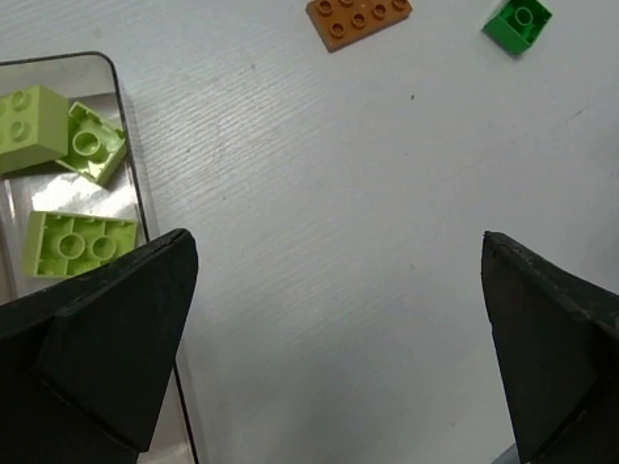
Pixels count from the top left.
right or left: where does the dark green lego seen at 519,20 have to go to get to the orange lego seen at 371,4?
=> left
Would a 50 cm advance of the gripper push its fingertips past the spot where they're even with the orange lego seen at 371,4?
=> yep
